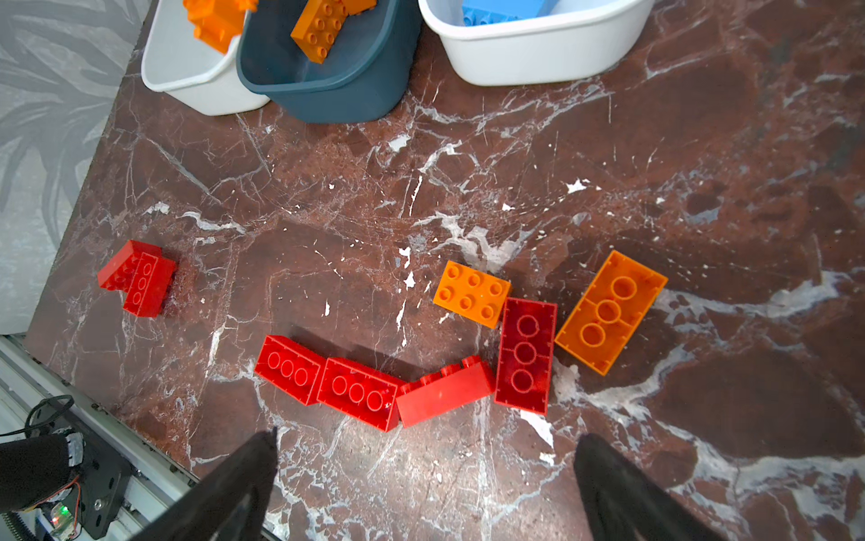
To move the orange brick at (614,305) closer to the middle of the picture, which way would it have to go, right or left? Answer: left
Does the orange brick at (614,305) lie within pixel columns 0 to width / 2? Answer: no
